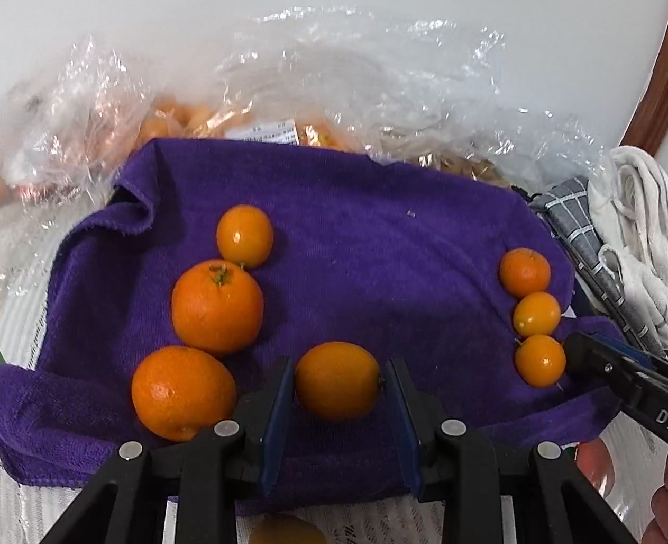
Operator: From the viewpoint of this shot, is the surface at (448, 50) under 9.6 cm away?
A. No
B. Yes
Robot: A
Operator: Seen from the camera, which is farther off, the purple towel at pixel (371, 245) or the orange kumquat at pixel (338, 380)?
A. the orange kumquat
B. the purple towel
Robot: B
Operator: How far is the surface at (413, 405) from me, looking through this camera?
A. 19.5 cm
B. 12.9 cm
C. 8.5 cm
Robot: C
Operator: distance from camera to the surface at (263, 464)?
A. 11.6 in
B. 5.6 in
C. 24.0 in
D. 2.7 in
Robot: D
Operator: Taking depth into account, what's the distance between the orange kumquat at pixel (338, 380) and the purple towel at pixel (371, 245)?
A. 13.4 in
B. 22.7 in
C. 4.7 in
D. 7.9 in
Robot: C
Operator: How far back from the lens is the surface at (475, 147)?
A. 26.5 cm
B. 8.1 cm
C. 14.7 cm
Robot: A
